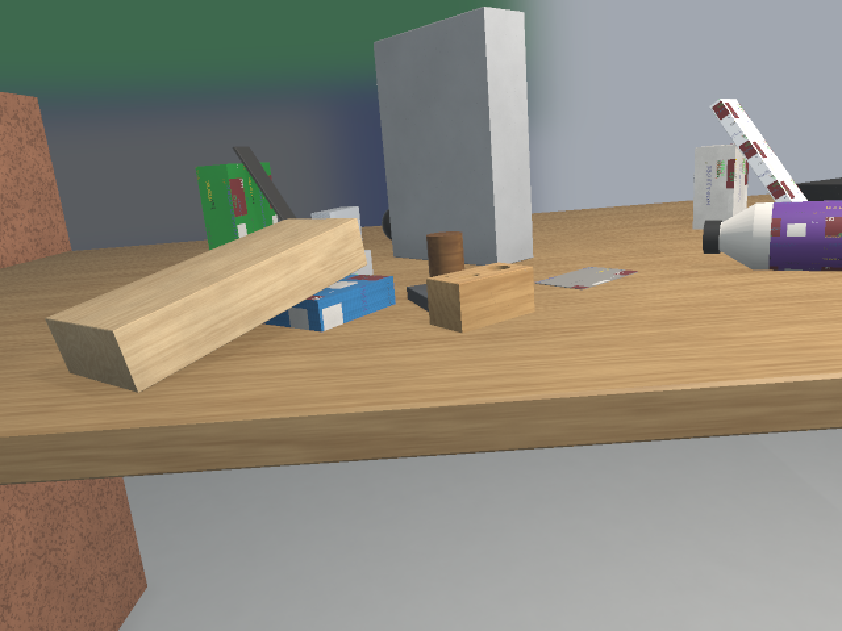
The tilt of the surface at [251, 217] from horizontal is 90°.
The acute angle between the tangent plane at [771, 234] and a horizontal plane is 78°.
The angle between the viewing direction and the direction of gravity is 76°.
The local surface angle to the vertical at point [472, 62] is 0°.
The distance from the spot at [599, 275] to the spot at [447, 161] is 22 centimetres.
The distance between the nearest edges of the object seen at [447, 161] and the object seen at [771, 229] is 18 centimetres.
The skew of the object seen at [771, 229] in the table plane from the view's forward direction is 58°.
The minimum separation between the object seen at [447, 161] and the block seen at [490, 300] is 17 centimetres.
